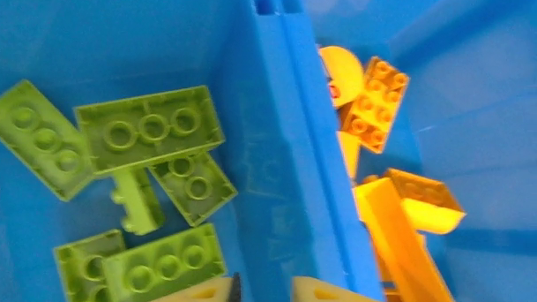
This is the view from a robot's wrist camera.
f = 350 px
With respect to the blue tray at (115, 26), does the long green brick at (153, 270) appear down or up in the frame?
=> down
Would the blue tray at (115, 26) need to be nudged right or left to be horizontally centred in the image?
=> right
Would the long green brick at (153, 270) need to be nudged right or left to be horizontally centred in the image?
=> right
